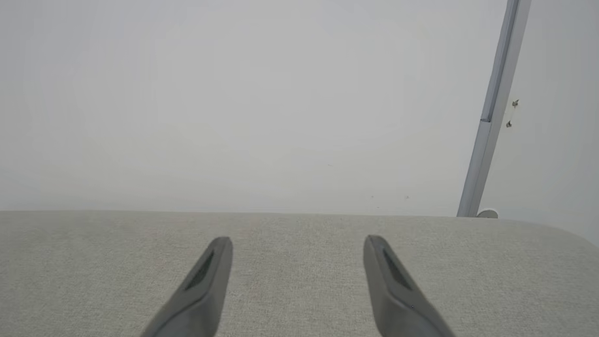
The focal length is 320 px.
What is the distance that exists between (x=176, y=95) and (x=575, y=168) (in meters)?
0.80

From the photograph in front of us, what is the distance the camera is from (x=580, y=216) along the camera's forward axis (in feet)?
2.31

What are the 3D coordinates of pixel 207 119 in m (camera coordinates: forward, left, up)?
(0.603, 0.168, 0.087)

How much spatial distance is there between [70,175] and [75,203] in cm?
6.5

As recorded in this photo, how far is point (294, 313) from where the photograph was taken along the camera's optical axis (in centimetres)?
27.7

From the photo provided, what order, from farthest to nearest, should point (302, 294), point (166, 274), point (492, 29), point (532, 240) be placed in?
1. point (492, 29)
2. point (532, 240)
3. point (166, 274)
4. point (302, 294)

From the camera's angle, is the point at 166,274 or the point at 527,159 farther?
the point at 527,159

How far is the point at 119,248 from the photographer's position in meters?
0.39

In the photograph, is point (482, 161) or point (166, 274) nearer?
point (166, 274)

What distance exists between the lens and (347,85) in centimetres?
57.5

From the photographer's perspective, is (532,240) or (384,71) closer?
(532,240)

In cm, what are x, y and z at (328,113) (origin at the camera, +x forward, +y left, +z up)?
(59.3, -5.1, 9.5)

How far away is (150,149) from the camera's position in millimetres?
624

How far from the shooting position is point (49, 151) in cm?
63.3

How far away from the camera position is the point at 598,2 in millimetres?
566

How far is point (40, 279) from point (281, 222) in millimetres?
291

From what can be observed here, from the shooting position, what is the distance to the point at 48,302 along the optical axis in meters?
0.29

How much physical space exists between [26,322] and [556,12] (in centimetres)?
85.3

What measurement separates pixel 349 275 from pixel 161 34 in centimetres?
49.3

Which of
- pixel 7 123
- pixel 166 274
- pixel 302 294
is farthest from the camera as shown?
pixel 7 123

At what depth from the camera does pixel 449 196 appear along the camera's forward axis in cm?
63.5

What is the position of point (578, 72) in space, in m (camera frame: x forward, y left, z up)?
(0.607, -0.506, 0.173)

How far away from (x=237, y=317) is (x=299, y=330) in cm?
5.8
